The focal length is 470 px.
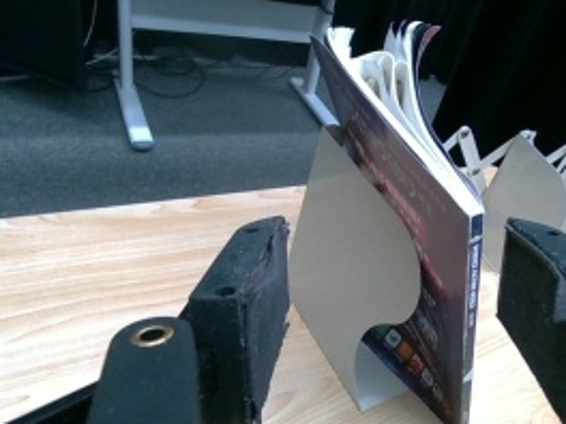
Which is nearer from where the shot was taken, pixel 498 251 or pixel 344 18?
pixel 498 251

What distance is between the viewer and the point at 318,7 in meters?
1.88

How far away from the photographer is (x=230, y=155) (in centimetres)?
167.1

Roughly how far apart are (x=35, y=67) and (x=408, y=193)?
5.349ft

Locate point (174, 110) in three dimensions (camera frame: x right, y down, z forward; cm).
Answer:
(-39.5, -37.9, 182.4)

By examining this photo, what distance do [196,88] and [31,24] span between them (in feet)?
2.06

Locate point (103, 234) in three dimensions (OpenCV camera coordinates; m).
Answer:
(-0.159, 0.021, 0.445)

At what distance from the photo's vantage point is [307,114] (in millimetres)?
1995

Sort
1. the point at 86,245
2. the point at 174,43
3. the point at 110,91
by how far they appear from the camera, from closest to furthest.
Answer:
the point at 86,245, the point at 110,91, the point at 174,43

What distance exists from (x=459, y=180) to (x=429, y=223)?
41 mm

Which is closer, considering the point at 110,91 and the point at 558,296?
the point at 558,296

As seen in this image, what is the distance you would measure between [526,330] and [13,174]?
1.55 metres

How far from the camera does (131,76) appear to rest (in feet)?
5.85

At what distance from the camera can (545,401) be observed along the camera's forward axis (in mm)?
381

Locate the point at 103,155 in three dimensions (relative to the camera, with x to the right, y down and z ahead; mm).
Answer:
(-549, -175, 1548)

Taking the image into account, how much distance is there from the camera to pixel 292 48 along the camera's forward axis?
2280 millimetres

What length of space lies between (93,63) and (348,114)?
189.5 cm

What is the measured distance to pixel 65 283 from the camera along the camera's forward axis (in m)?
0.40

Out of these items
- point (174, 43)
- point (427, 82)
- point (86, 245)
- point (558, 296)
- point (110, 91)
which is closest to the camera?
point (558, 296)

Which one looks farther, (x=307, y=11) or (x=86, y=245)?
(x=307, y=11)

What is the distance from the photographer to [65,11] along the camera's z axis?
1409 mm

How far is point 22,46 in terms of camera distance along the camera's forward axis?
1531 mm

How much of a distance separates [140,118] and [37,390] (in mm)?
1449
